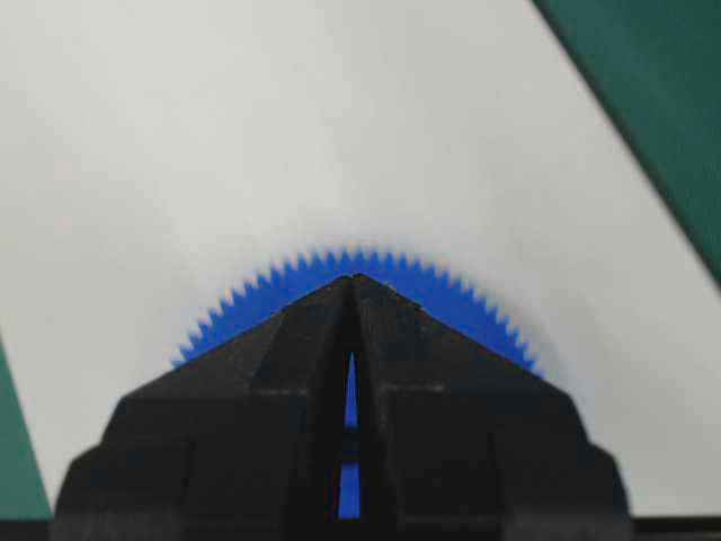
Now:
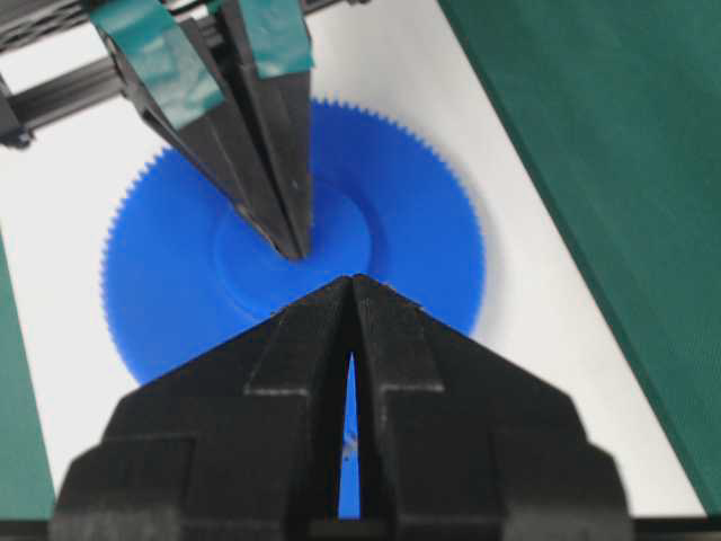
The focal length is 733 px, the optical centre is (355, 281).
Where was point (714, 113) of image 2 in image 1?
out of view
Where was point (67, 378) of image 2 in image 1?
[26, 319]
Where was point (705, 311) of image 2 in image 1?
out of view
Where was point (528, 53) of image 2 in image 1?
out of view
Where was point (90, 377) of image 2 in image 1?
[51, 315]
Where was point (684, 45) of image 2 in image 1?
out of view
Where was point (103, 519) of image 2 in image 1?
on the gripper
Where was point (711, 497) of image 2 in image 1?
out of view
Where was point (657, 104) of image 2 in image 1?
out of view
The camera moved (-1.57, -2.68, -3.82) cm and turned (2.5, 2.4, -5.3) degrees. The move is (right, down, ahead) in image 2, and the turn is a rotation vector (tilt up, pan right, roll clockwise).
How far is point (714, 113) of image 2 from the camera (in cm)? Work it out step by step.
Same point in image 1: out of view, so can't triangulate
Depth ~ 33.5 cm
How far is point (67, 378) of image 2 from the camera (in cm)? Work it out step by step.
Same point in image 1: (26, 319)
Lens distortion: small
Corrected for the turn = (26, 319) rotated by (-2.5, -2.4, 5.3) degrees = (-16, 319)
Shift in x = -16 - 67 = -83 px
Pixels from centre = -16 - 355 = -371 px
Depth = (focal length * move right - pixels from centre * move ahead) / shift = (733 * (-1.57) - (-371) * (-3.82)) / (-83) = (-1150.81 - 1417.22) / (-83) = -2568.03 / (-83) = 30.9 cm
